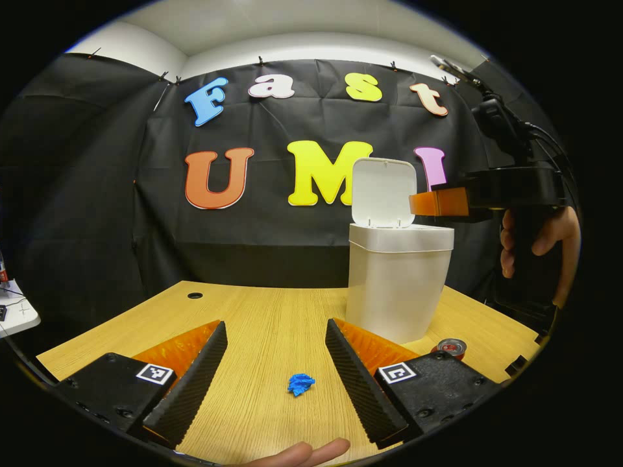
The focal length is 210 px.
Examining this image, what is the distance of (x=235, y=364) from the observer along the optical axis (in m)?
0.27

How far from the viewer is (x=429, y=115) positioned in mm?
753

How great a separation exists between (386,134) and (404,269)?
0.74 metres

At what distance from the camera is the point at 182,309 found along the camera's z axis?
437 mm

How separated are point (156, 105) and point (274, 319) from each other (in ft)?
4.02

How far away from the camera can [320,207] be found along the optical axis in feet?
2.42

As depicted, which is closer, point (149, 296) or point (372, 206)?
point (372, 206)

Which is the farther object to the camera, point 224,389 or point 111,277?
point 111,277

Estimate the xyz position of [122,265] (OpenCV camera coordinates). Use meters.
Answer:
(-0.743, 0.145, 0.559)

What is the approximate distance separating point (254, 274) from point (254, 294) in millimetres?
129

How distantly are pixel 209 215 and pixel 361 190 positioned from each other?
1.796 ft

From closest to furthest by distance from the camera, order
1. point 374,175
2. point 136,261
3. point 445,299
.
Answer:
point 374,175 < point 445,299 < point 136,261

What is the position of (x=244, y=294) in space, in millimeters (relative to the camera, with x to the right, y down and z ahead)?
(-205, 216, 595)

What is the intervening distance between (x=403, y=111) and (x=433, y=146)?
0.24 meters

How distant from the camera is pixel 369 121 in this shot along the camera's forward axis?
762mm

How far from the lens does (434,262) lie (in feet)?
1.02

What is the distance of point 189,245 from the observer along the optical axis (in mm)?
690

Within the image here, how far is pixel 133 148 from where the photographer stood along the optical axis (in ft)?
1.90

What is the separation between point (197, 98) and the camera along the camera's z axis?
68.7 cm

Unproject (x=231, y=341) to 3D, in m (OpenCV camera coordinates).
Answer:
(-0.151, 0.245, 0.337)

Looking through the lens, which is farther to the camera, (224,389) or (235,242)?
(235,242)

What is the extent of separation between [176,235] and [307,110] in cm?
80.2

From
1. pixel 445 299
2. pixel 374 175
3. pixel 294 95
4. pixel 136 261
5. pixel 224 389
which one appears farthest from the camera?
pixel 294 95
